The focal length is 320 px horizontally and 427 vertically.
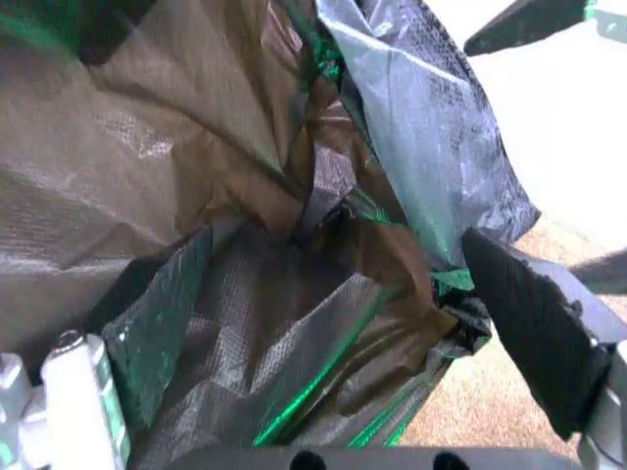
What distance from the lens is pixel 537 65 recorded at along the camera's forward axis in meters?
0.487

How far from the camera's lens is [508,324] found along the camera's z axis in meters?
0.096

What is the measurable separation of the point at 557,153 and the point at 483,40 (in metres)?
0.459

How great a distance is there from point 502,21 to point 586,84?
1.428 feet

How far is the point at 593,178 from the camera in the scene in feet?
1.626

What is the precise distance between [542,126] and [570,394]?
1.843 ft

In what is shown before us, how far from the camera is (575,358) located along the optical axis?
74 millimetres

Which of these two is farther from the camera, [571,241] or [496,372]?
[571,241]

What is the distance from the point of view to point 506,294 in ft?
0.316

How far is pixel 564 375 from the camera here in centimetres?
7.7

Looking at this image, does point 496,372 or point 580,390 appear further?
point 496,372

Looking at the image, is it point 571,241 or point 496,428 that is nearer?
point 496,428

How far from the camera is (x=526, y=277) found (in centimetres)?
8.9

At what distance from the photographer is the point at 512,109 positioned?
0.531 meters

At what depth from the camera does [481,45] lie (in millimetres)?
174

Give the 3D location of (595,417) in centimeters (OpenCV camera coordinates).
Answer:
(6.4, 3.0, 7.1)

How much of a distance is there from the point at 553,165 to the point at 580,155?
36 mm

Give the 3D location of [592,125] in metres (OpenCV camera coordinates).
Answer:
(0.426, -0.127, 0.476)

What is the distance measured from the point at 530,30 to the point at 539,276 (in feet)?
0.451

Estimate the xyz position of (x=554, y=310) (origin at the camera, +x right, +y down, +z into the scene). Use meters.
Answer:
(0.062, 0.014, 0.079)

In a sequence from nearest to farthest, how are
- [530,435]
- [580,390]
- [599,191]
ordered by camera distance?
1. [580,390]
2. [530,435]
3. [599,191]

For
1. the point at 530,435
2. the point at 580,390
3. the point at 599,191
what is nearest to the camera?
the point at 580,390

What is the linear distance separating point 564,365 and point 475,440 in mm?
331
